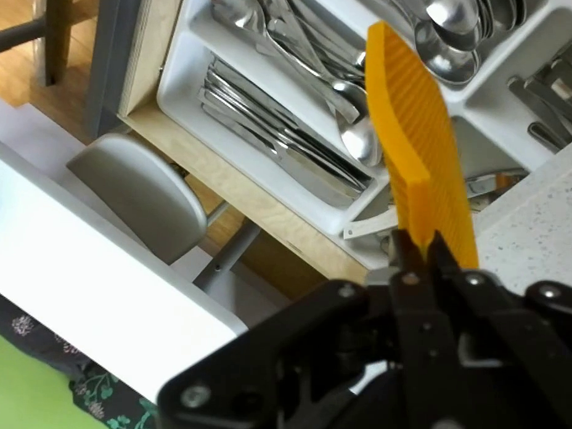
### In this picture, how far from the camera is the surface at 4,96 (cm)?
219.6 cm

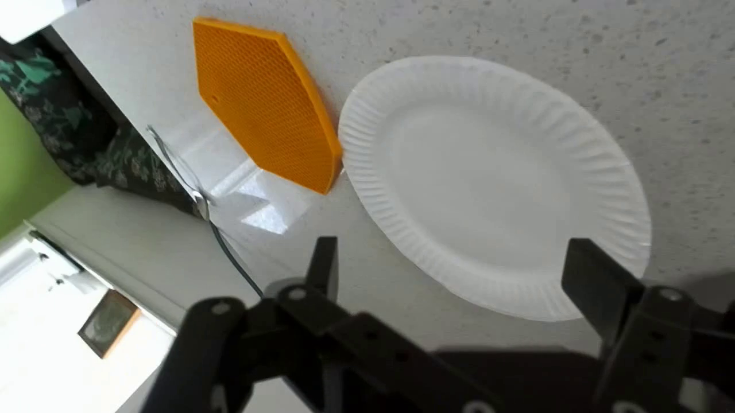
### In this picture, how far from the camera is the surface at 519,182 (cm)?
27.2 cm

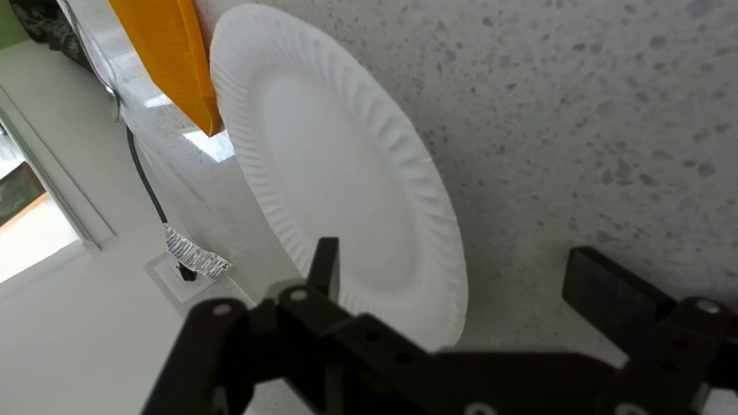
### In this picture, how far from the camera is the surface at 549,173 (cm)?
14.5 cm

